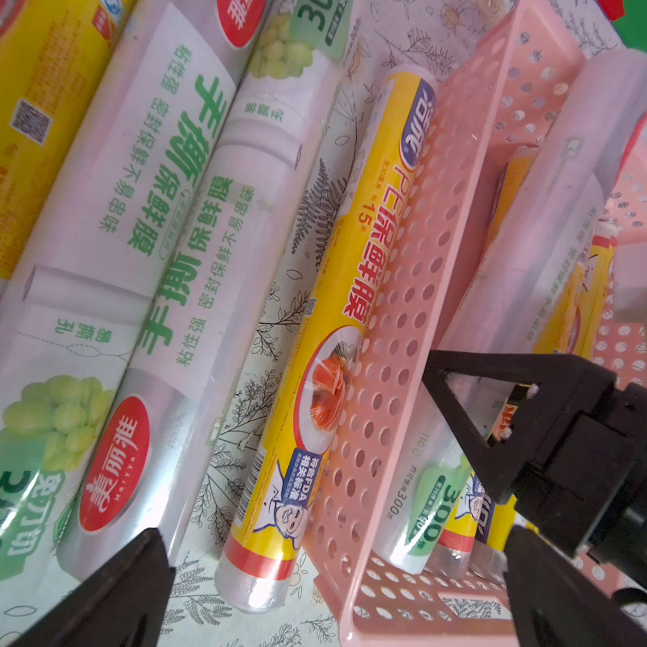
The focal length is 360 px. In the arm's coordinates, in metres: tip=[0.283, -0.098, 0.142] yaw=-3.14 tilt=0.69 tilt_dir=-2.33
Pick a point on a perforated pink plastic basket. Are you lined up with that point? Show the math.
Perforated pink plastic basket: pixel (522, 106)
Where the gripper would land if lowered vertically: (230, 428)
Offset right in the image ≈ 0.200 m
Offset up in the image ≈ 0.211 m
Image right, in the arm's axes = (cos(yaw), sin(yaw)) = (cos(-3.14), sin(-3.14)) = (-1.000, -0.002)
Image up, in the arm's axes = (-sin(yaw), cos(yaw)) = (0.002, -1.000)
Move = offset right × image right + offset up × image up = 0.200 × (-1.000, -0.002) + 0.211 × (0.002, -1.000) = (-0.200, -0.211) m
Goal = tip + move = (0.283, -0.098) + (-0.200, -0.211) = (0.083, -0.309) m
Distance to move = √((-0.200)² + (-0.211)²) = 0.291 m
Lined up (within 0.02 m)? 0.291 ≥ 0.02, so no
